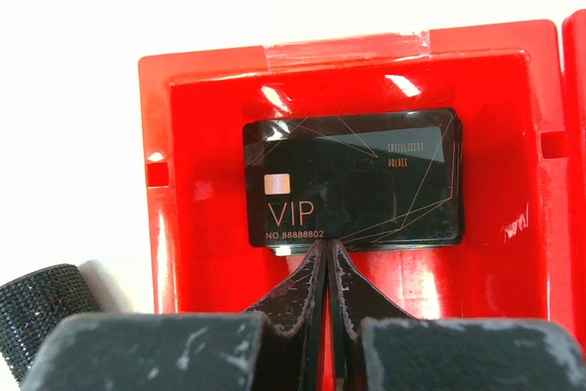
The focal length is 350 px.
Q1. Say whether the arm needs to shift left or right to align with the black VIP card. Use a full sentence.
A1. From the hand's current position, the black VIP card is to the right.

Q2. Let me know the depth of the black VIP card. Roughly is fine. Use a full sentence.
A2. Along the camera's viewing axis, the black VIP card is 14 cm out.

